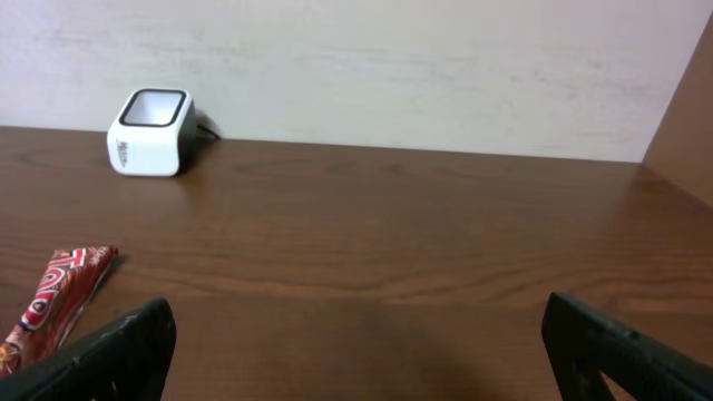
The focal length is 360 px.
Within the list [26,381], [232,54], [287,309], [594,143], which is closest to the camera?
[26,381]

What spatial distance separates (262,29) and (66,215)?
341mm

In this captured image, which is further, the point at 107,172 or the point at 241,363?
the point at 107,172

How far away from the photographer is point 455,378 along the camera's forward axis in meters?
0.256

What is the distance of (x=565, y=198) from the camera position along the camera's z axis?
0.495m

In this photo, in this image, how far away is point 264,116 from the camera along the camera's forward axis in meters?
0.578

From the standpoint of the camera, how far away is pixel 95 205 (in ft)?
1.334

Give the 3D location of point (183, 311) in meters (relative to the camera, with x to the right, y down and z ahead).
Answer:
(-0.138, 0.091, 0.291)

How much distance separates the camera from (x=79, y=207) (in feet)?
1.321

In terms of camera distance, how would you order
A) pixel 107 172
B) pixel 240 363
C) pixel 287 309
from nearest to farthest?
pixel 240 363, pixel 287 309, pixel 107 172

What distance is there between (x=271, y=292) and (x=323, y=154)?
292mm

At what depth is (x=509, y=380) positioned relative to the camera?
0.257 m

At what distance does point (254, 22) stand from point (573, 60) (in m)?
0.475

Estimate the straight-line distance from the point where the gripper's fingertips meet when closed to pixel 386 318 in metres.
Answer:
0.215

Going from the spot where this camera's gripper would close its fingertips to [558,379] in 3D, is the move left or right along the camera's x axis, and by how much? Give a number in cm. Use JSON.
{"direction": "right", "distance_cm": 5.1}

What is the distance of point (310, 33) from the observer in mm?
516

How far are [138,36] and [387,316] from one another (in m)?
0.525

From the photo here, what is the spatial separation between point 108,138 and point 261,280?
285 mm

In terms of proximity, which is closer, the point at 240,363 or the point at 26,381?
the point at 26,381

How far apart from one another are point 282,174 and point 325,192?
0.076 m

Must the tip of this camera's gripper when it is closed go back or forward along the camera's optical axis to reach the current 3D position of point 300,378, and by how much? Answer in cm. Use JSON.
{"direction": "forward", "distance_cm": 15.4}

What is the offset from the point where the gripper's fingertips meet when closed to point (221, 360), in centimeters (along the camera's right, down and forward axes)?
(-9.4, 8.0, 16.2)

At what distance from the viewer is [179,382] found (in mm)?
240

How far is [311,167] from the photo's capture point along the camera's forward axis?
0.523 metres

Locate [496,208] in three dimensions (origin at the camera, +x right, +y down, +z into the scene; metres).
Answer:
(0.182, 0.013, 0.459)

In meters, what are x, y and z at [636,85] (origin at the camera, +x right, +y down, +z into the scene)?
(0.445, -0.179, 0.562)
